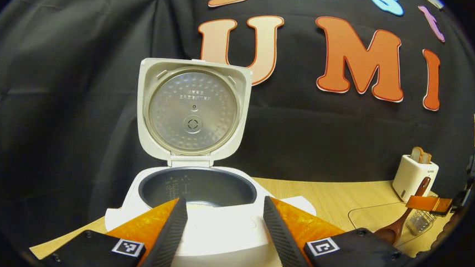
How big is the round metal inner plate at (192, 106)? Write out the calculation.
Real span ≈ 19.5 cm
Opposite edges: (149, 124), (235, 98)
Apparent span = √((235 − 149)² + (124 − 98)²) = 90 px
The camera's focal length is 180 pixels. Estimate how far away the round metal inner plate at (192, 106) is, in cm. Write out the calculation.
Distance = focal length × real span ÷ apparent span = 180 × 19.5 ÷ 90 = 39.0 cm
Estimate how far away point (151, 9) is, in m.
0.695
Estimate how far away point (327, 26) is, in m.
0.435
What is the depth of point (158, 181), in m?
0.322
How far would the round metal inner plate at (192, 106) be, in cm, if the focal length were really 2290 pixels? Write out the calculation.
Distance = focal length × real span ÷ apparent span = 2290 × 19.5 ÷ 90 = 496.2 cm
